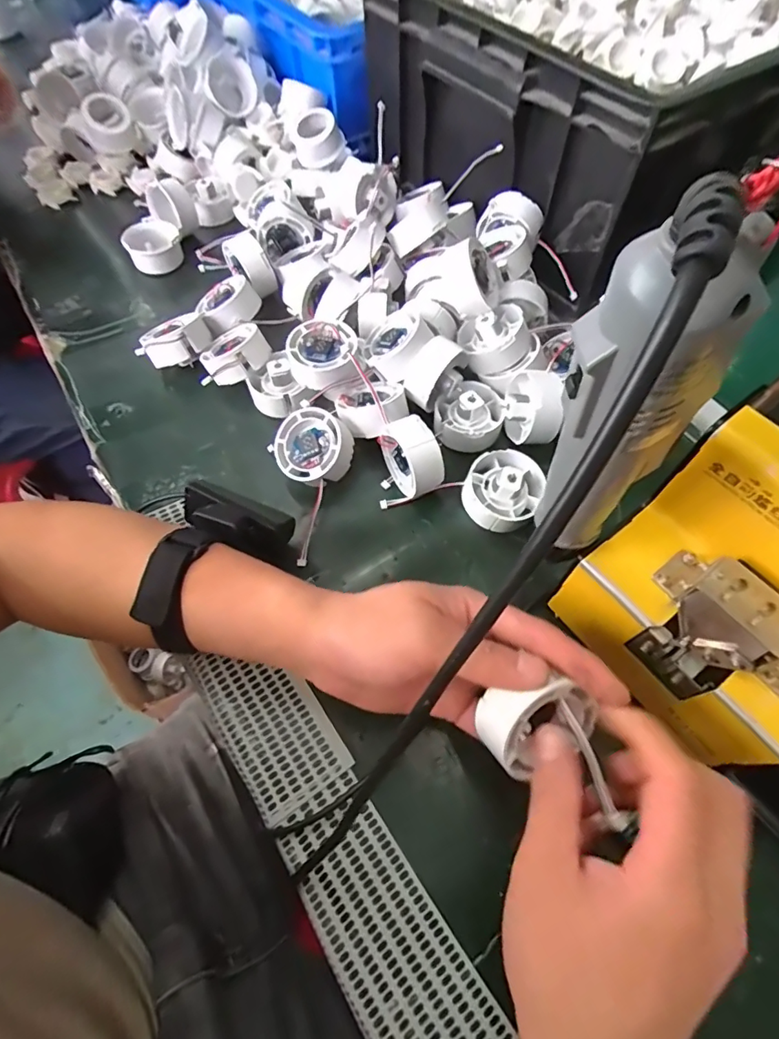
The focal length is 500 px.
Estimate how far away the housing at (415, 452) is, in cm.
35.8
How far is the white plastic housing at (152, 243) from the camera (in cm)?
51.2
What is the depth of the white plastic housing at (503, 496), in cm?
34.9
